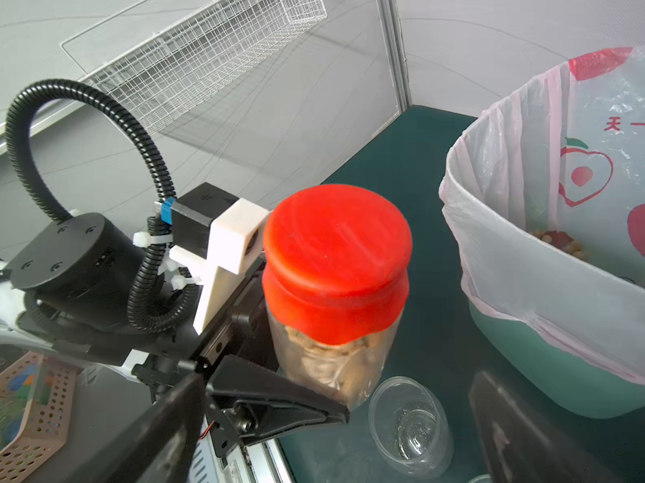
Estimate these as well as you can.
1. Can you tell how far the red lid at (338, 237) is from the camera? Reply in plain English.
The red lid sits 103 mm from the camera.
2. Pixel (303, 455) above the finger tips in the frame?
No.
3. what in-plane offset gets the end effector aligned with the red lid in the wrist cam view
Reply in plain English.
To face the red lid head-on, the hand should translate 0 mm to the right and 41 mm up.
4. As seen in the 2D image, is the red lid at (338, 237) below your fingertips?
No.
